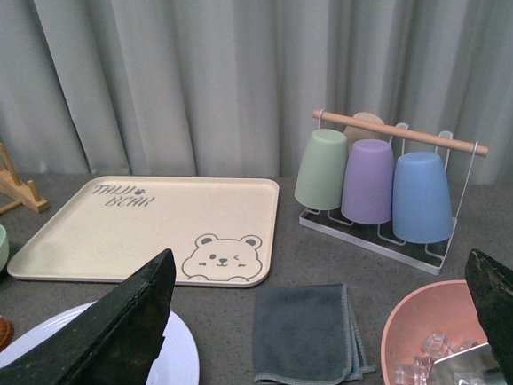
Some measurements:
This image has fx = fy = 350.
how much further does the gripper need to advance to be level with the pink bowl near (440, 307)
Use millimetres. Just the number. Answer: 169
How far in front of the tool tip does the plate near (174, 369) sit along the approach axis, ignoring sideways offset in millimetres? Just the number. Answer: 137
Please report the left/right offset of the plate near (174, 369) from the gripper. Use millimetres. Answer: left by 121
Find the left/right offset of the pink bowl relative to the tips of the gripper. Use millimetres. Answer: right by 151
